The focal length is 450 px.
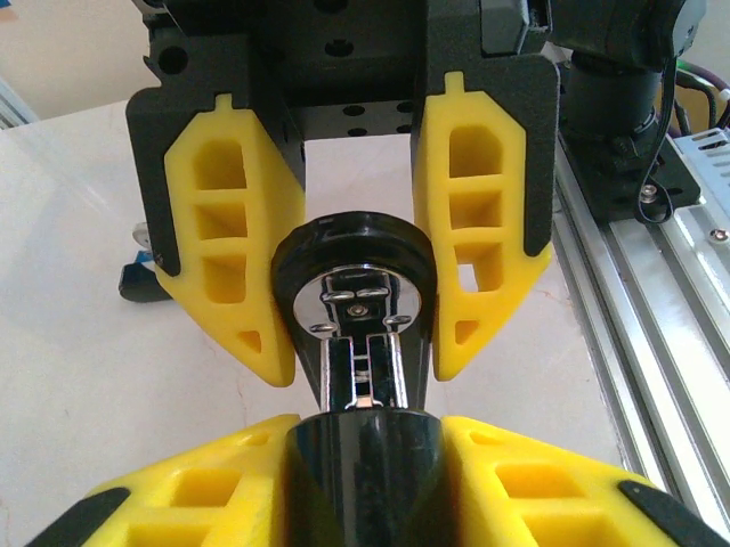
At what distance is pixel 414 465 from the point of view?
0.222ft

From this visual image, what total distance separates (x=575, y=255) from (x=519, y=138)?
253 mm

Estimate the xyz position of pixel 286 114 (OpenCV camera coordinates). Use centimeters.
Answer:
(-2.2, -4.4, 12.5)

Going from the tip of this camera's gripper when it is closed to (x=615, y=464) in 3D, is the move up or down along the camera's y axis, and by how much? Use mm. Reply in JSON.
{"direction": "down", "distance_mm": 64}

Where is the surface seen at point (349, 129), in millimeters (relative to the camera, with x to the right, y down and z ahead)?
(-5, -46, 142)

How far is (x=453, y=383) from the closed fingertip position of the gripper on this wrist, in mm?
191

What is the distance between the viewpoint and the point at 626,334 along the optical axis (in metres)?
0.267

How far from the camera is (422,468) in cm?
6.8

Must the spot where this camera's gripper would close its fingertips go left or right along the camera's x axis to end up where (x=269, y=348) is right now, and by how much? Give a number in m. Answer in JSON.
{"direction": "left", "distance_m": 0.023}

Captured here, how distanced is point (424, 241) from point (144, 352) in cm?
32.2

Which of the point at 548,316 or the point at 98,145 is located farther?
the point at 98,145

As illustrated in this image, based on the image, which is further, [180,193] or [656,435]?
[656,435]

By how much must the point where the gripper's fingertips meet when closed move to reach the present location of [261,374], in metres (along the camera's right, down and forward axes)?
(-0.026, -0.011, 0.010)

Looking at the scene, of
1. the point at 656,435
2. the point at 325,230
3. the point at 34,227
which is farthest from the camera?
the point at 34,227

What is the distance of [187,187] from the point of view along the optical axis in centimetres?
9.2

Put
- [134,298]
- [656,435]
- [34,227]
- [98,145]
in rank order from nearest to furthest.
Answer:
[656,435]
[134,298]
[34,227]
[98,145]

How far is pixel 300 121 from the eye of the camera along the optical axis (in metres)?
0.134

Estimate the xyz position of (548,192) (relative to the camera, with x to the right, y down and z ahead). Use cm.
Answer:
(3.7, -1.6, 9.1)

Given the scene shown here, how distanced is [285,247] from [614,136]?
33.9 cm

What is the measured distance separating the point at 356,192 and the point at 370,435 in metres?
0.344

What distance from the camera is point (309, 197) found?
408 millimetres

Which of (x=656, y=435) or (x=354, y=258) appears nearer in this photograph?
(x=354, y=258)

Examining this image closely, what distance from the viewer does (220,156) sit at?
94 millimetres

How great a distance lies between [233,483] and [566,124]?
37.8 cm

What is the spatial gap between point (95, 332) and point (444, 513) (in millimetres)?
385

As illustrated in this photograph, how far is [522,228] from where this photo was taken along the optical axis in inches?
3.65

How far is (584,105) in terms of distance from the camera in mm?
333
